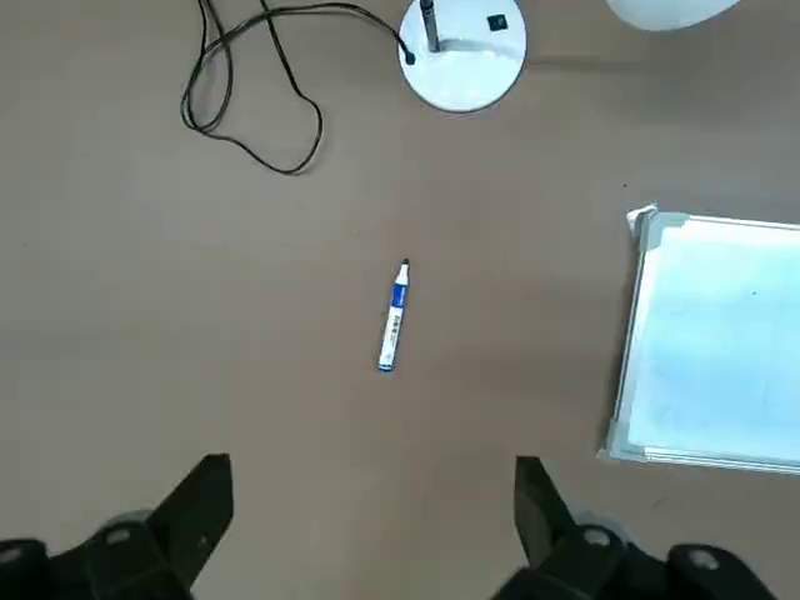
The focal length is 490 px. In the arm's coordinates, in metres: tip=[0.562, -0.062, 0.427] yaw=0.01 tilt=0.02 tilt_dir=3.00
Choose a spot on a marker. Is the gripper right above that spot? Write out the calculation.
Marker: pixel (401, 281)
Going straight down, the gripper lands at: (407, 305)
Error right in the picture ~ -0.007 m
Error up in the picture ~ 0.029 m
Picture right, in the arm's axes = (cos(yaw), sin(yaw)) = (cos(0.01), sin(0.01)) = (1.000, 0.010)
Picture up, in the arm's axes = (-sin(yaw), cos(yaw)) = (-0.010, 1.000)
Move = error right * picture right + error up * picture up = -0.007 * (1.000, 0.010) + 0.029 * (-0.010, 1.000) = (-0.007, 0.029) m
Target = tip + move = (0.562, -0.062) + (-0.007, 0.029) = (0.555, -0.033) m
Length of the move = sqrt((-0.007)**2 + 0.029**2) = 0.030 m
Lined up (within 0.02 m)? 0.030 >= 0.02, so no
